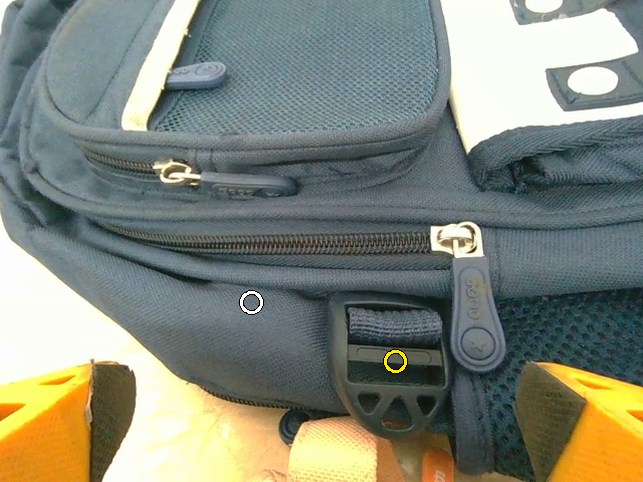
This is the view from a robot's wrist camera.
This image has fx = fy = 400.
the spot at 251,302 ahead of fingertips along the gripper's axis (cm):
3.3
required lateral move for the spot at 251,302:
left
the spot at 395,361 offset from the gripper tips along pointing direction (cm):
1.1
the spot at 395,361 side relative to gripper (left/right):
right
